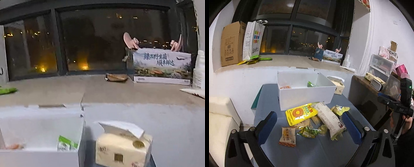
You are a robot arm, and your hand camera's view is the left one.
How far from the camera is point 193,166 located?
1.911ft

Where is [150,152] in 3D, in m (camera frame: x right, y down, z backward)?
(0.133, 0.169, -0.438)

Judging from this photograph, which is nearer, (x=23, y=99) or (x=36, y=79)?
(x=23, y=99)

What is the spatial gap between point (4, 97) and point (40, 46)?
474 millimetres

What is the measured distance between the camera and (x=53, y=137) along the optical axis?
19.94 inches

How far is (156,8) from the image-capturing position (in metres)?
1.001

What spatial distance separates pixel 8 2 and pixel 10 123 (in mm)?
967

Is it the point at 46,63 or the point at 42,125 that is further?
the point at 46,63

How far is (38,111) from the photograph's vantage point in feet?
1.813

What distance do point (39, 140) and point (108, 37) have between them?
2.437 ft

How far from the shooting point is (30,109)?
0.553 m

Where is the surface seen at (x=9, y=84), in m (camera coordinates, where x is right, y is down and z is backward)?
(-0.548, -0.011, -0.972)

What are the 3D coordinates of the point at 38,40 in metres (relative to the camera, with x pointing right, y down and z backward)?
(-0.378, -0.287, -1.056)

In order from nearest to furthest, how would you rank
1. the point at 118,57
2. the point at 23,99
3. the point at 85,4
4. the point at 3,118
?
the point at 3,118, the point at 23,99, the point at 85,4, the point at 118,57

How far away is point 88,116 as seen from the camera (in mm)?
554

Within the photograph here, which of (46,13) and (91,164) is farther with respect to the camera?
(46,13)

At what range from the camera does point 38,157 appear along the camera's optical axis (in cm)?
30.3

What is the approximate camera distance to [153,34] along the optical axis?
1039 millimetres

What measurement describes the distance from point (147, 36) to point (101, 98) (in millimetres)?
626

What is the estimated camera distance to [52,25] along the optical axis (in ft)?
3.340

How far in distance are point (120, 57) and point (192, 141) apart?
64.0 centimetres

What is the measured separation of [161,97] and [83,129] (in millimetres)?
331

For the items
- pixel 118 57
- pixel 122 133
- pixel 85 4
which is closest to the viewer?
pixel 122 133
